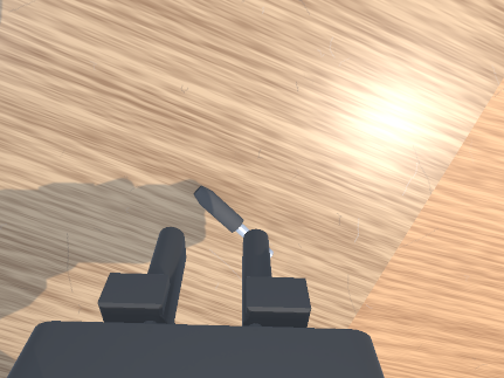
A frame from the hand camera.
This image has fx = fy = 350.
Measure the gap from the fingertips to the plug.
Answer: 49 mm
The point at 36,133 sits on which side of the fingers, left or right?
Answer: left
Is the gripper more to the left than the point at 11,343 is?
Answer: nope
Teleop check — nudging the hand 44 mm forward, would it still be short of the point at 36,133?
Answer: yep
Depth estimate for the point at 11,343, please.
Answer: 257 mm
